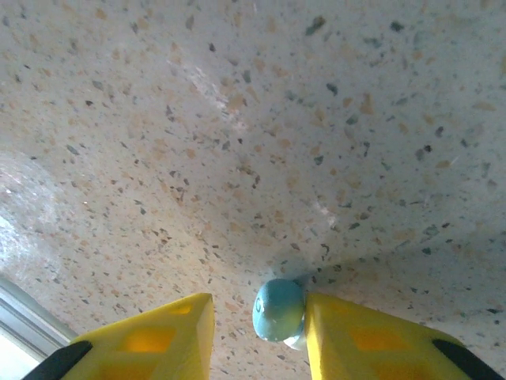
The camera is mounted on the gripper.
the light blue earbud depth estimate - 8.8 centimeters.
